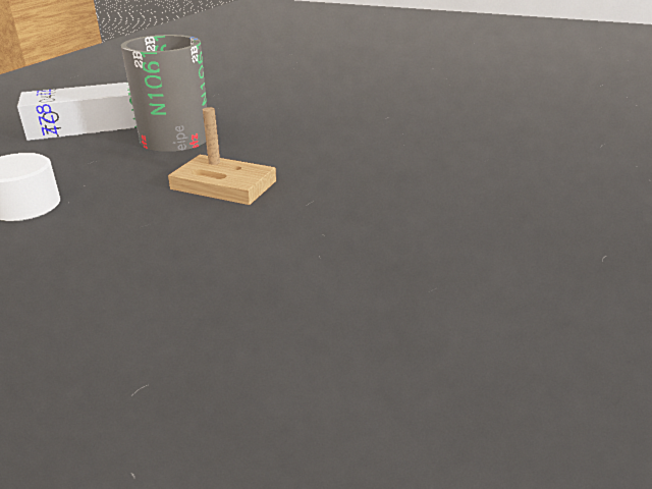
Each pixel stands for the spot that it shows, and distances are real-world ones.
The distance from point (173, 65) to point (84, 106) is 4.2 in.
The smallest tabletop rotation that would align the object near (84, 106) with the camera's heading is 70 degrees.
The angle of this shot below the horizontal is 32 degrees.
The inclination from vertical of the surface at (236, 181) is 89 degrees.
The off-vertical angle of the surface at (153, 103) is 1 degree.
